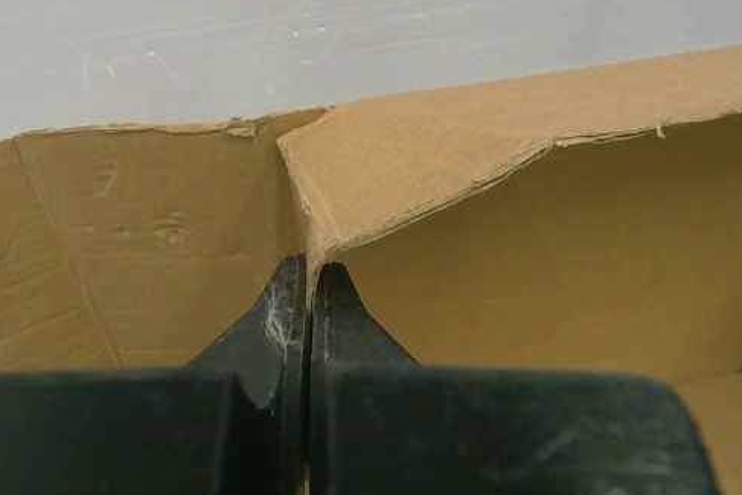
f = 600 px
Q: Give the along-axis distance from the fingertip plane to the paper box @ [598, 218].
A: 4.5 centimetres.
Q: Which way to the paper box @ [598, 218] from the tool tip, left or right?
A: Right.
